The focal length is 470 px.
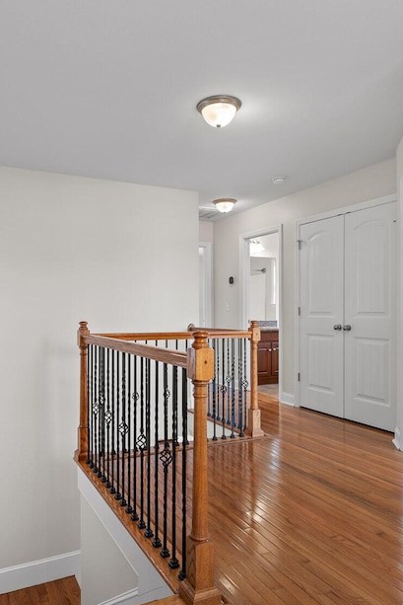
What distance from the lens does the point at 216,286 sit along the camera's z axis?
701cm

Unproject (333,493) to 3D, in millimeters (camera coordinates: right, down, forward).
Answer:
(778, 1142, 2885)

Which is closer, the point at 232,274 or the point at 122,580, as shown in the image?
the point at 122,580

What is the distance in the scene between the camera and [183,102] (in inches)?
119

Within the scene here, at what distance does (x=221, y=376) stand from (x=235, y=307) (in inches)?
96.7

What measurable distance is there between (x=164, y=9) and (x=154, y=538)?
2422mm

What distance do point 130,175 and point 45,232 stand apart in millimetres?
983

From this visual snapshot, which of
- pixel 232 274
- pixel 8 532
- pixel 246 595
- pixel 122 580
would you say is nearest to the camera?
pixel 246 595

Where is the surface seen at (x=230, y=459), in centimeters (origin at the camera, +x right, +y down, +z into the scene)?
(20, 117, 354)

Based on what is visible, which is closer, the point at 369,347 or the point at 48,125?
the point at 48,125

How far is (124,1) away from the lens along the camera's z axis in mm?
2022

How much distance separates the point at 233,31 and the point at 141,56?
1.63ft

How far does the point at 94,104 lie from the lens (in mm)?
2978

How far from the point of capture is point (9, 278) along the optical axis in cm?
409

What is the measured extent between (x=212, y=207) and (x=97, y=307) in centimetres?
221

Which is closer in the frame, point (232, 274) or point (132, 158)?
point (132, 158)

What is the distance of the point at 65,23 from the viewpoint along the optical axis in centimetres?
214

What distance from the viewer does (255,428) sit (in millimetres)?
4081

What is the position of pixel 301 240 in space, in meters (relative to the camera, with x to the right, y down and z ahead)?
(1.09, -0.69, 5.36)

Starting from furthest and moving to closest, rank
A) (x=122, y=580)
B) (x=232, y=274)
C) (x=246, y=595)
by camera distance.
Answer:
(x=232, y=274) > (x=122, y=580) > (x=246, y=595)

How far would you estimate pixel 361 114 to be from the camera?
3.34 metres

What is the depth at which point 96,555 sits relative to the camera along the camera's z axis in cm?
312

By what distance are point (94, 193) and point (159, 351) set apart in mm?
2914
